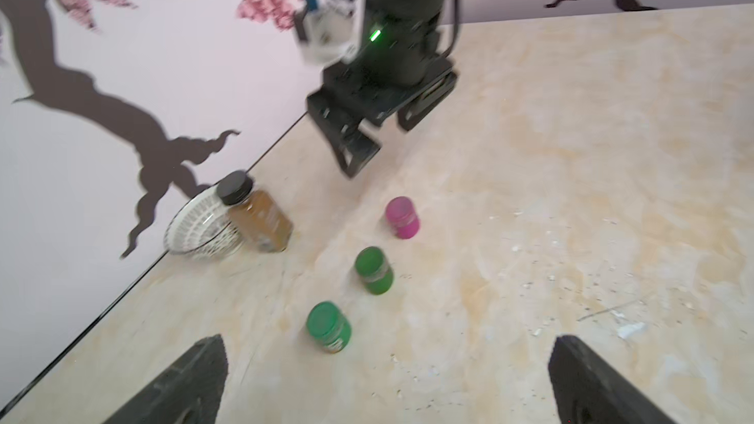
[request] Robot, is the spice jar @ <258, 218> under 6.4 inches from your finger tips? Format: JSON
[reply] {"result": false}
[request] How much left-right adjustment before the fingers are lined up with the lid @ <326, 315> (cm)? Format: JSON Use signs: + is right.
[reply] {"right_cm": -5.3}
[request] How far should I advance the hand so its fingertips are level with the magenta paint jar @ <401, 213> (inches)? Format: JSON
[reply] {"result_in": 10.1}
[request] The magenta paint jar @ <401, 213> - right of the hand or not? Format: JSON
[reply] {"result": true}
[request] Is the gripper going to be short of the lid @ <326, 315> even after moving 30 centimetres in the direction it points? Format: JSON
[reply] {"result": false}
